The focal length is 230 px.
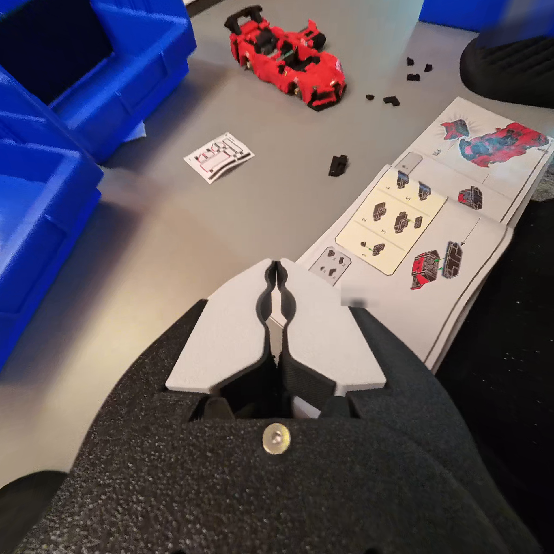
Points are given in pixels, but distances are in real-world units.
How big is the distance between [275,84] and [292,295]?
346mm

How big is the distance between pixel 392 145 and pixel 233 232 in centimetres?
21.5

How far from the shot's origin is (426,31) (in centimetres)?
36.4

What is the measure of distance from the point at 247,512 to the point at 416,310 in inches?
7.74

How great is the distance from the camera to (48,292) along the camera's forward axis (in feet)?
0.70

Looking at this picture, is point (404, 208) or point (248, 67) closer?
point (404, 208)

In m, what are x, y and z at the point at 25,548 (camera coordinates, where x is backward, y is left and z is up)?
(-0.040, 0.044, -0.047)

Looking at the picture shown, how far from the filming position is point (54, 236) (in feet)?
0.62

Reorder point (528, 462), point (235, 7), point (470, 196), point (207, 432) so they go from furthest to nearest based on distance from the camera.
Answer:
1. point (235, 7)
2. point (470, 196)
3. point (528, 462)
4. point (207, 432)

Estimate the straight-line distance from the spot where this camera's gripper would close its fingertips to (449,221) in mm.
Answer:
171

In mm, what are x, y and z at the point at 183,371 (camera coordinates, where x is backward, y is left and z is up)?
(-68, 27, -28)

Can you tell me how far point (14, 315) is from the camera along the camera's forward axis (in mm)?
173

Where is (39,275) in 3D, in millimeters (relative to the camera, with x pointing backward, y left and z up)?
(-186, 190, 2)

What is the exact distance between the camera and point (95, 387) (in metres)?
0.18

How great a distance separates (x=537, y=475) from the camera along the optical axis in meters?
0.15

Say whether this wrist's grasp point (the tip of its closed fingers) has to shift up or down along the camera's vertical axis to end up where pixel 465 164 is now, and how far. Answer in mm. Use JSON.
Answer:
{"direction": "up", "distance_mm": 116}

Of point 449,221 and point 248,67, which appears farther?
point 248,67

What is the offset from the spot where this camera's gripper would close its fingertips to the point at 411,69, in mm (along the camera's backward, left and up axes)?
(-185, -190, 284)

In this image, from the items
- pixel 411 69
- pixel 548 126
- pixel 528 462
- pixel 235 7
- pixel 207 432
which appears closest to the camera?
pixel 207 432

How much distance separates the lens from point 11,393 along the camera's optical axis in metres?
0.18

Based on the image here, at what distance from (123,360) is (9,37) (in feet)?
1.21

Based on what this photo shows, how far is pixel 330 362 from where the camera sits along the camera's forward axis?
0.07 meters

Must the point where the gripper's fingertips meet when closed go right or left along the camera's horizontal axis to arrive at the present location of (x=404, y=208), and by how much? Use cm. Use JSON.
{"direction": "right", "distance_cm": 11.9}

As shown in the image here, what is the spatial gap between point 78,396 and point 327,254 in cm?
23.4

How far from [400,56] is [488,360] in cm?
41.9

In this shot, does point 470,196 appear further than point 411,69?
No

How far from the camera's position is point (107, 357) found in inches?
7.50
